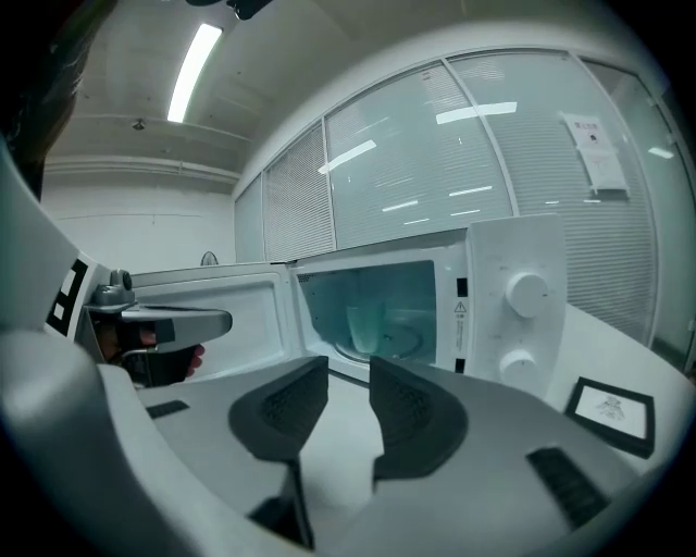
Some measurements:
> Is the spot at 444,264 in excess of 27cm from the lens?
No.
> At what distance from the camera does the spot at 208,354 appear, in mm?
About 227mm.
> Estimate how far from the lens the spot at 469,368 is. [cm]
About 15.6cm.
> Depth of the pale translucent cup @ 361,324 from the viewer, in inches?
About 11.7in.
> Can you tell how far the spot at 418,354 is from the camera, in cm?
About 28.4cm.
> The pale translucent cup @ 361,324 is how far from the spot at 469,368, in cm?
About 18.7cm.
